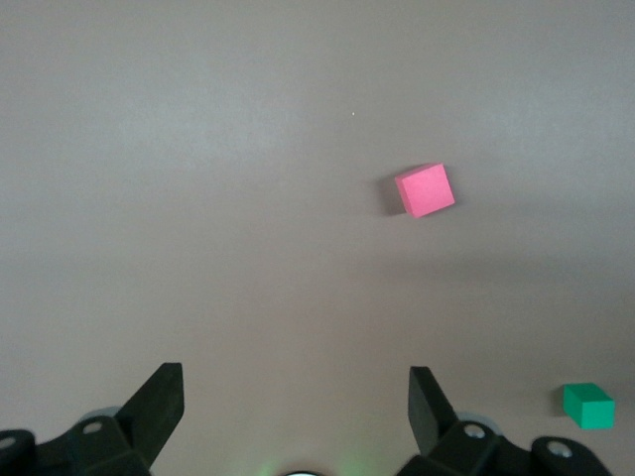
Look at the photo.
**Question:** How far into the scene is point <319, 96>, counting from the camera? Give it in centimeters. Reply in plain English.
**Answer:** 57 centimetres.

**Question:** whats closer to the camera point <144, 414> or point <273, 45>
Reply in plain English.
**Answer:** I'd say point <144, 414>.

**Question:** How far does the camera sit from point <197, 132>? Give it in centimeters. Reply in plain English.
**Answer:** It's about 58 centimetres away.

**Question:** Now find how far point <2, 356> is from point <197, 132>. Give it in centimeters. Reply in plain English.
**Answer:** 53 centimetres

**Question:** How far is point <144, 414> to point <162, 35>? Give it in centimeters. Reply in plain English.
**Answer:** The distance is about 59 centimetres.

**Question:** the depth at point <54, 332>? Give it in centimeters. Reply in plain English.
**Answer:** About 66 centimetres.

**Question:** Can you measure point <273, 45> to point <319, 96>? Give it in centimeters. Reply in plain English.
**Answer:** Looks like 10 centimetres.

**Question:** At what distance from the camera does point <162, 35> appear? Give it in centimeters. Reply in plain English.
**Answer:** Depth: 55 centimetres.

